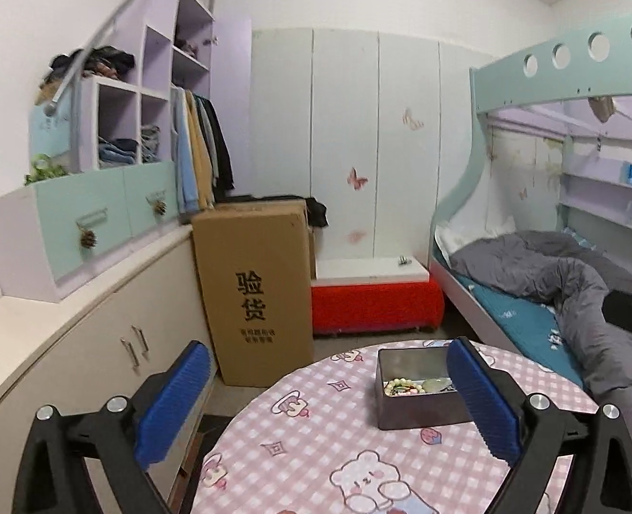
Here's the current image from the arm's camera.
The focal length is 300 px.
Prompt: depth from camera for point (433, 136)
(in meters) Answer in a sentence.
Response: I'd estimate 1.62 m.

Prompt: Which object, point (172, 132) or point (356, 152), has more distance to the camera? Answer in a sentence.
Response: My answer is point (356, 152).

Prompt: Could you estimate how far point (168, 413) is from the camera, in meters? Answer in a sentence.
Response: I'd say 0.08 m.

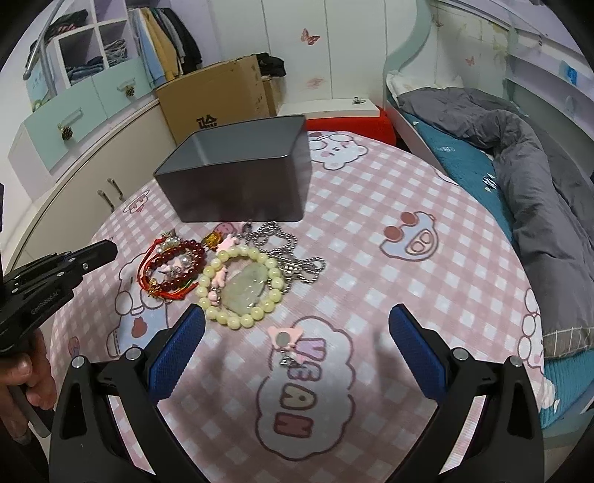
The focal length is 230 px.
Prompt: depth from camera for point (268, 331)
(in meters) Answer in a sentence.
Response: I'd estimate 0.15 m.

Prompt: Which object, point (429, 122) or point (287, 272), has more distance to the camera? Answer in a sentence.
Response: My answer is point (429, 122).

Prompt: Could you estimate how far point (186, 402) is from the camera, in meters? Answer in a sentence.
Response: I'd say 0.12 m.

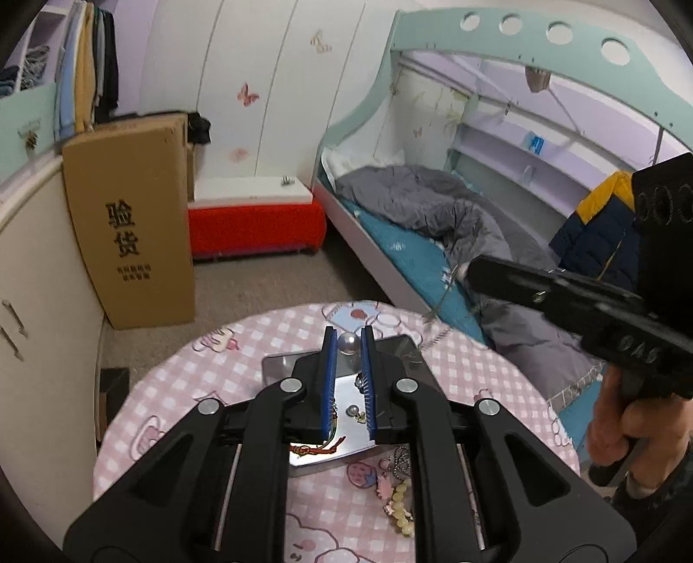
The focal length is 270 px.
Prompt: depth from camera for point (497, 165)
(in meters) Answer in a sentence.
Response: I'd estimate 1.65 m.

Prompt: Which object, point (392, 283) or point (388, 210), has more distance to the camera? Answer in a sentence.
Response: My answer is point (388, 210).

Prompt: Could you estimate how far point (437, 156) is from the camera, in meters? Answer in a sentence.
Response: I'd say 1.99 m.

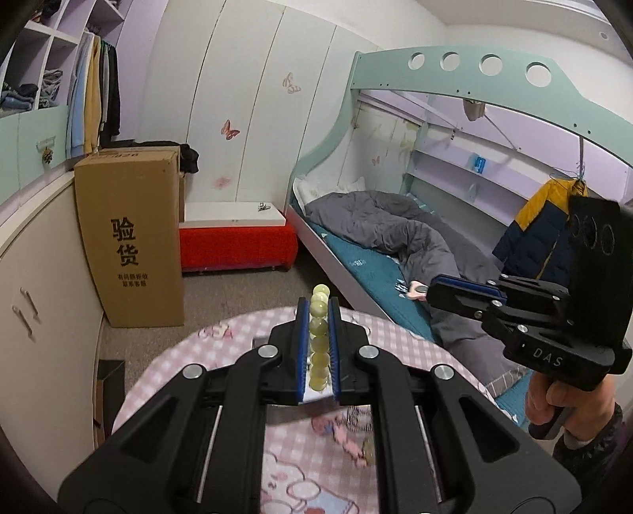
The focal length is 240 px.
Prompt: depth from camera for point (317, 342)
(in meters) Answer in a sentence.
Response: I'd estimate 0.12 m.

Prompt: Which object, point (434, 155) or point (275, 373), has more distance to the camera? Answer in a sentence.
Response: My answer is point (434, 155).

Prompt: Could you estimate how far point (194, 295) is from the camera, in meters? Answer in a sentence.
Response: I'd say 1.28 m.

